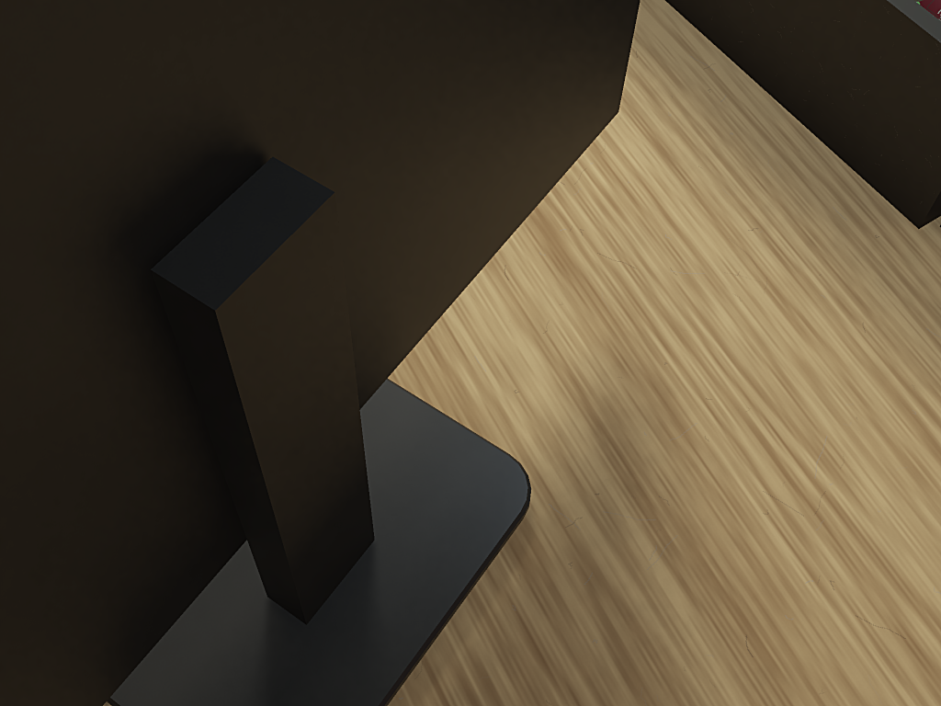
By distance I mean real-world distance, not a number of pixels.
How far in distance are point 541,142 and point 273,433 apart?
9.38 inches

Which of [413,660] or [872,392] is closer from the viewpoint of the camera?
[413,660]

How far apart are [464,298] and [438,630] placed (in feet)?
0.681

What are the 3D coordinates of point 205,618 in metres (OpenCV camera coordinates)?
(-0.130, 0.130, 0.546)

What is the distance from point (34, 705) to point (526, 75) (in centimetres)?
32.7

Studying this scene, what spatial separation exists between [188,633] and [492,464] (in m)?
0.176

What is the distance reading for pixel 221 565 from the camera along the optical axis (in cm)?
48.7

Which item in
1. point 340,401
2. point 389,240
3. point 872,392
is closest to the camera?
point 340,401

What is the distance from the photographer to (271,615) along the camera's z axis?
0.547 metres

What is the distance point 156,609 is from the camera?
0.453 meters

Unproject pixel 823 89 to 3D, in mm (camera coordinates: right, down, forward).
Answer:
(229, -171, 719)

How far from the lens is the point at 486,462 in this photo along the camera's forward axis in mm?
596

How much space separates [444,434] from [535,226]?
6.47 inches

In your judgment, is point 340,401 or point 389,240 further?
point 389,240

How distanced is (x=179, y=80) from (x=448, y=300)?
0.279 meters

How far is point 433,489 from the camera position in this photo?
58.7 cm

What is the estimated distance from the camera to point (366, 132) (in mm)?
398

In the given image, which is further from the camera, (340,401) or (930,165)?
(930,165)

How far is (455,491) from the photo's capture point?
58.7 centimetres

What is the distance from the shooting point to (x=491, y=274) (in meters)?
0.677

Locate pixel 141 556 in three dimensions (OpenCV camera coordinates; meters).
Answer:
(-0.124, 0.076, 0.417)

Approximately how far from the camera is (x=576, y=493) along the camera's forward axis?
0.599 m

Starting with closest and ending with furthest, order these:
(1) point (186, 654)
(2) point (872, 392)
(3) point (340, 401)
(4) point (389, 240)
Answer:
(3) point (340, 401) < (4) point (389, 240) < (1) point (186, 654) < (2) point (872, 392)
